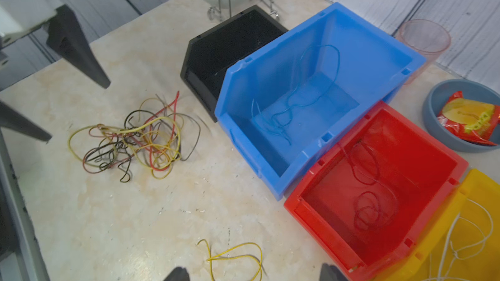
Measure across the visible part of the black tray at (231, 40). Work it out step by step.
True span ≈ 18.0 cm
Edges: (193, 93), (259, 8)
Span in the image = √((259 - 193)² + (93 - 8)²) = 108 px
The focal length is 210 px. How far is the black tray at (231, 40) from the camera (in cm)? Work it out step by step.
Distance = focal length · true span / span in the image = 210 · 18.0 / 108 = 35.0 cm
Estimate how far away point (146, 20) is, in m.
0.501
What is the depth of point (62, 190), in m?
0.337
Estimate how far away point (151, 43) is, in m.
0.466
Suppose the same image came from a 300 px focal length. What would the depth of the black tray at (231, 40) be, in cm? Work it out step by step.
Distance = focal length · true span / span in the image = 300 · 18.0 / 108 = 50.0 cm
